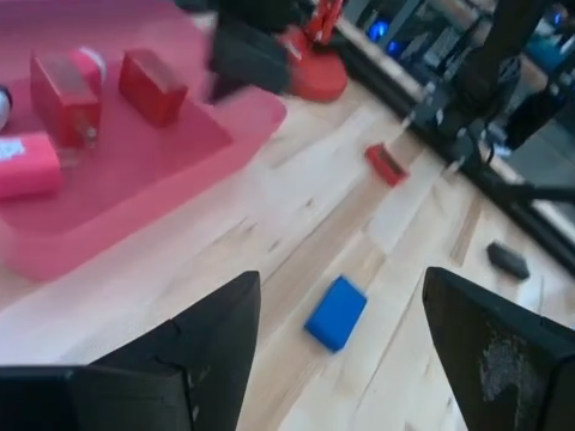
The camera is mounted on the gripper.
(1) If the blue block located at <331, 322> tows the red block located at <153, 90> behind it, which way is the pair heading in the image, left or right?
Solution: Right.
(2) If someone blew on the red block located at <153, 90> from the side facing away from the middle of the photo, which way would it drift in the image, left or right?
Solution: Right.
